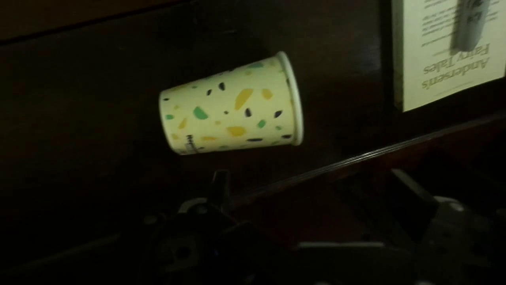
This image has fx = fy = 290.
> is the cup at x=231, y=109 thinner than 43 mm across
no
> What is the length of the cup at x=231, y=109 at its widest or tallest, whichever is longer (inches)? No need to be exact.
About 4 in, I think.
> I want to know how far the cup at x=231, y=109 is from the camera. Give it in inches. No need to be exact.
9 in or so.
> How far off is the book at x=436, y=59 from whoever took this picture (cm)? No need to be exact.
Around 31 cm.
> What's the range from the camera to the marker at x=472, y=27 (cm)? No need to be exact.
The camera is 29 cm from the marker at x=472, y=27.
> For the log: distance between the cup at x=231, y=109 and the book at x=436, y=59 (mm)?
Just about 241 mm.
